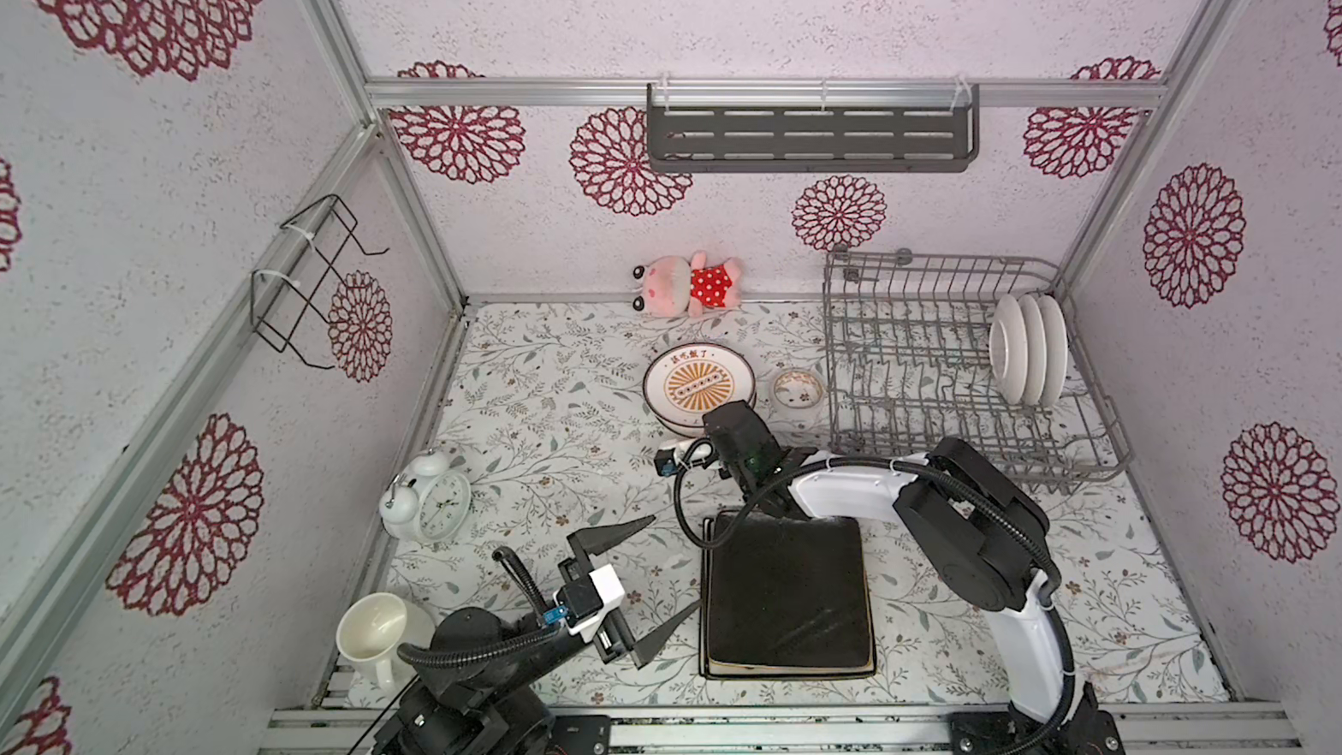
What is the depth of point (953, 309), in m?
1.214
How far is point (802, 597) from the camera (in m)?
0.821
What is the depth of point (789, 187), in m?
1.104
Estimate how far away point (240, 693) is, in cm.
73.1
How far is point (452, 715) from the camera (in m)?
0.557
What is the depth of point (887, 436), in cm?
103.8
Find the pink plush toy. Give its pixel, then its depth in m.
(667, 287), 1.162 m
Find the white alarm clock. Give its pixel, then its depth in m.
(431, 502), 0.872 m
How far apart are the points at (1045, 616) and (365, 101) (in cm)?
108.4
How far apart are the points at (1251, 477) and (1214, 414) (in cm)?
10.1
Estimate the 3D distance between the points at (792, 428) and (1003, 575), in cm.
53.8
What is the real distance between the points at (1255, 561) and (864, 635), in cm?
52.2
